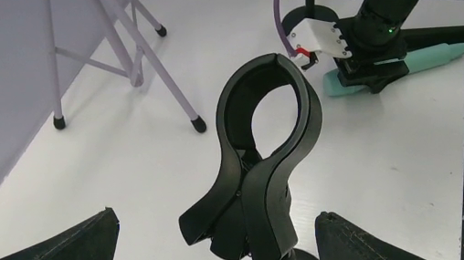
Ignoring sideways offset, the tripod leg at (198, 124) is ahead of the fingertips along the tool axis by 35.5 centimetres.
Compared with the fingertips, the tripod leg at (198, 124) sits off to the side by 4.8 centimetres left.
